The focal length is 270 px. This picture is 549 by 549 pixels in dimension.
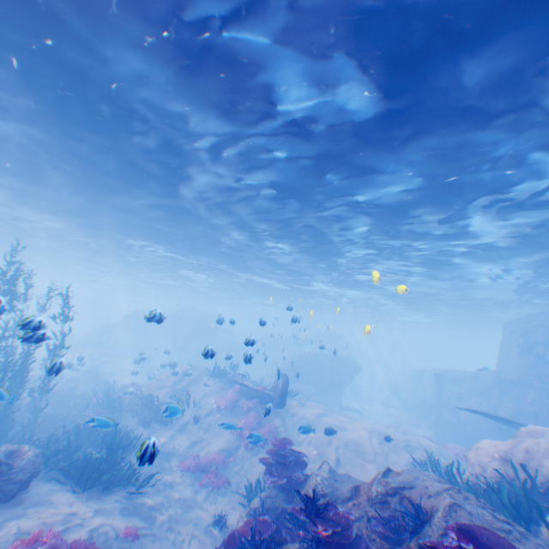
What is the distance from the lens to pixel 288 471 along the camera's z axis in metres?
8.40

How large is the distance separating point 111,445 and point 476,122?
16.8 m

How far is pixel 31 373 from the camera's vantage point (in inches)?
933

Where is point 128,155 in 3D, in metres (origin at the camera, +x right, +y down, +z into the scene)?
(-6.19, -5.02, 11.61)

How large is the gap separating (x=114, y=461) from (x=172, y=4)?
1410 centimetres

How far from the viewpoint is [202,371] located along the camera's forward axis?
2088cm

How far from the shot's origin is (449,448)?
16953 mm

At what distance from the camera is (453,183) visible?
420 inches

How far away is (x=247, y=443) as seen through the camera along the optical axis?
552 inches

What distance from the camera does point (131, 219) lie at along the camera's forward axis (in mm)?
18328

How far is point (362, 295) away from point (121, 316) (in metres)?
34.3

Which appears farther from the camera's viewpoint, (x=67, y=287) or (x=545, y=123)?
(x=67, y=287)

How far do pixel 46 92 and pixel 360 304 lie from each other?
3590 cm

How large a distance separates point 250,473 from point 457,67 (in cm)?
1574

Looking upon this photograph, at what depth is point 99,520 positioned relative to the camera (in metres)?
7.07

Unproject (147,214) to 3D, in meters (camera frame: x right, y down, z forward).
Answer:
(-7.92, -3.79, 17.19)

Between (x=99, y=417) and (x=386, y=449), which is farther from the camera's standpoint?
(x=386, y=449)

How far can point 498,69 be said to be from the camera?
652 cm

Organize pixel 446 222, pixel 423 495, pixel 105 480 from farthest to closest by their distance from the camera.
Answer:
pixel 446 222, pixel 105 480, pixel 423 495

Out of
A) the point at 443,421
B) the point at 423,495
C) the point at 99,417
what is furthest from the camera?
the point at 443,421

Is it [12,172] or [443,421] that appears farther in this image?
[443,421]

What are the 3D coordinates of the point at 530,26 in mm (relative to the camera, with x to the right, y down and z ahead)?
(5254, -5096, 5633)

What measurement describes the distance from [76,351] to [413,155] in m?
42.9
